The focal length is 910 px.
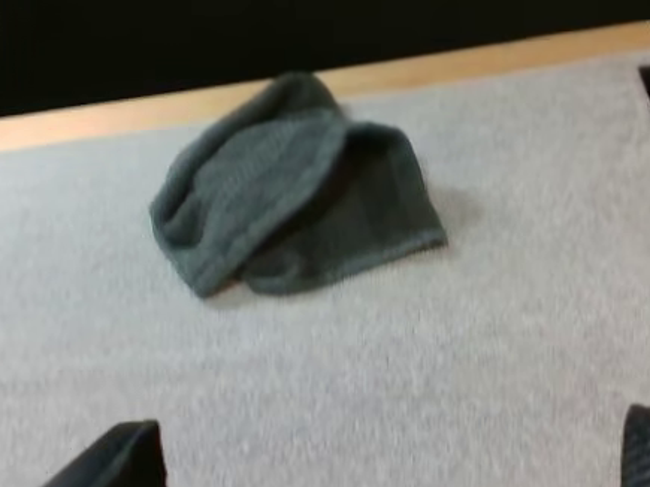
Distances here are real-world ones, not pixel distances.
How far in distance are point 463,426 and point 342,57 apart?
2.484 feet

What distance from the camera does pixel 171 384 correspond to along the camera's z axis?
1.665 ft

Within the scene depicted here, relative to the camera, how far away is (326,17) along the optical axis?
110.6cm

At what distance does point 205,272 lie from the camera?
54.3cm

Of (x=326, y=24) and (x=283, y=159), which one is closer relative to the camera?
(x=283, y=159)

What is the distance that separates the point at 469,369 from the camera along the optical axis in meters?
0.486

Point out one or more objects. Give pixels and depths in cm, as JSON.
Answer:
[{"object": "crumpled towel", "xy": [289, 184], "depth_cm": 56.1}]

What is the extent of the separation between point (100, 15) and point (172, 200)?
678mm

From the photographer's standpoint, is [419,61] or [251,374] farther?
[419,61]

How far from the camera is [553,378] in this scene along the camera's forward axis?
467mm

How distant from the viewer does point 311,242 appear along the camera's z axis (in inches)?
21.76

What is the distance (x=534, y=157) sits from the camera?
60.4cm

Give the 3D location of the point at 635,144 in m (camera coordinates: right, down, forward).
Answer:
(0.202, -0.064, 0.592)

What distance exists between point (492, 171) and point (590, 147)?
0.221 feet

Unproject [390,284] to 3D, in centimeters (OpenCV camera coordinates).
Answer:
(3.9, 2.4, 53.8)

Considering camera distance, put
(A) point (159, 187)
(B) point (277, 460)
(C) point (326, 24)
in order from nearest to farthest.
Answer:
(B) point (277, 460) → (A) point (159, 187) → (C) point (326, 24)

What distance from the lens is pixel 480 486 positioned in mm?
428

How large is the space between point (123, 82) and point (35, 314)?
0.736m
